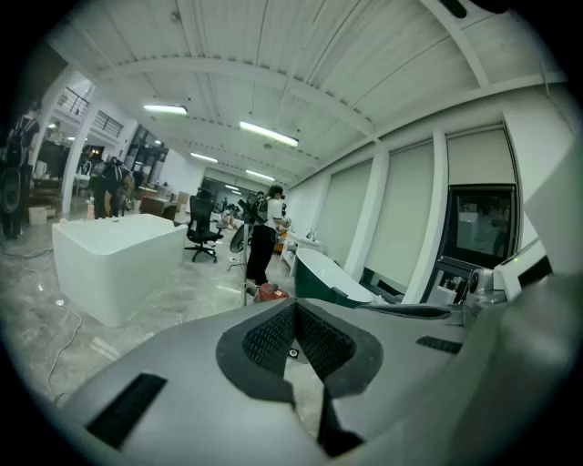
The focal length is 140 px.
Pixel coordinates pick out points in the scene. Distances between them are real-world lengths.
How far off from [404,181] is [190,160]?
6.67m

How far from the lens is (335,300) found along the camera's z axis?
1.24 m

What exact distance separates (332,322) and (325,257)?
2245mm

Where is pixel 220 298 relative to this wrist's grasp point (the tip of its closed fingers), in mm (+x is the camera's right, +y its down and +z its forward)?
(-814, 706, 1216)

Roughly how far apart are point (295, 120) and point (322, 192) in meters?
1.81

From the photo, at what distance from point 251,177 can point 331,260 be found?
463.3 centimetres

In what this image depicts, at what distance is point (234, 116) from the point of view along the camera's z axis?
7.575 feet

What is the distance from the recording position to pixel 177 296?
3.500 ft

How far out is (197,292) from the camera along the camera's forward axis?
1.26 m

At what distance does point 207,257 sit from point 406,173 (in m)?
3.44

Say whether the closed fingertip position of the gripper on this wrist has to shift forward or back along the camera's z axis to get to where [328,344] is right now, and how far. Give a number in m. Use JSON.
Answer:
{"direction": "back", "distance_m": 0.049}

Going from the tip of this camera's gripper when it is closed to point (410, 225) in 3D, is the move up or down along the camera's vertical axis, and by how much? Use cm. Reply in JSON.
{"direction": "up", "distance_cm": 11.7}

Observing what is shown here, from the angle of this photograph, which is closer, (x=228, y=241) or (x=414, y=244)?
(x=414, y=244)

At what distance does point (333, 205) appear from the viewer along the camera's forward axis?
10.108 feet

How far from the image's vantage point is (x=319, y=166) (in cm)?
355.0

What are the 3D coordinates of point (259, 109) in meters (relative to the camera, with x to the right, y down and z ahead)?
(-0.646, -2.257, 2.035)

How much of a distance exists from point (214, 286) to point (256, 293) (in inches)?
32.65

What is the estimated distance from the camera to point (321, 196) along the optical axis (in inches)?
136.38

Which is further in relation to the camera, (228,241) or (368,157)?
(228,241)

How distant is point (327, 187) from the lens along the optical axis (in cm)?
348.2

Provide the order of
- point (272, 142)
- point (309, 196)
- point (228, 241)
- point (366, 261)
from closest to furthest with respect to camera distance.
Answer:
point (366, 261), point (272, 142), point (228, 241), point (309, 196)

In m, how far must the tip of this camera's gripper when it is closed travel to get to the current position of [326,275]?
1.98

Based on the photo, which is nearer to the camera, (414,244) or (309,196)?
(414,244)

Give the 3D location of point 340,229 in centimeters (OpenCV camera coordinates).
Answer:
(91.9, -1.4, 265.0)

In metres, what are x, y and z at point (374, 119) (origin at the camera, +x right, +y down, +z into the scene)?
(1.237, -1.700, 1.582)

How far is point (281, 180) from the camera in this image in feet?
17.24

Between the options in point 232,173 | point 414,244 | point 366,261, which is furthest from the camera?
point 232,173
